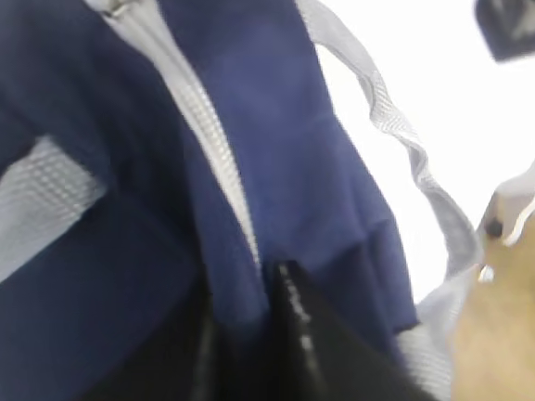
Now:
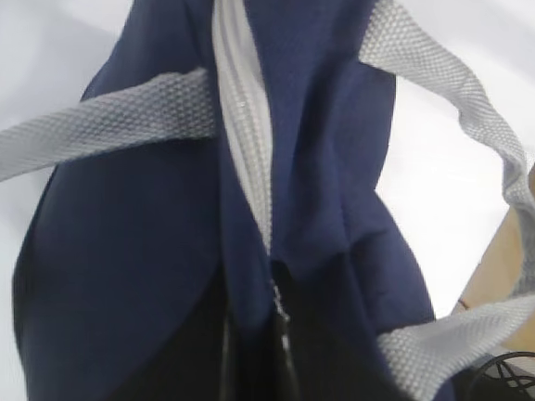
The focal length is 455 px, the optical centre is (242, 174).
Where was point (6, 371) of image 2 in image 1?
out of view
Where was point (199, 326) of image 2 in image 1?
on the gripper
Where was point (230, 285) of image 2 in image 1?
on the gripper
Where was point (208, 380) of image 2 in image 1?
on the gripper
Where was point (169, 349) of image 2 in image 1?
on the gripper
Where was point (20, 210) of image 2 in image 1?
out of view
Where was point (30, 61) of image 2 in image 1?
out of view
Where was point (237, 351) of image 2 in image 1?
on the gripper
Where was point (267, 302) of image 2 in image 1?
on the gripper
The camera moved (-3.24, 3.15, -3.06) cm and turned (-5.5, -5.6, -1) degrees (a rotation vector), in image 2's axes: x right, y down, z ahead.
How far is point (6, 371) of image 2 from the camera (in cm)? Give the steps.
Same point in image 1: out of view, so can't triangulate
Estimated depth ≈ 27.5 cm
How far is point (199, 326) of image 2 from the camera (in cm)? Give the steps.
Same point in image 1: it moves with the camera, so can't triangulate
Estimated depth ≈ 8.5 cm
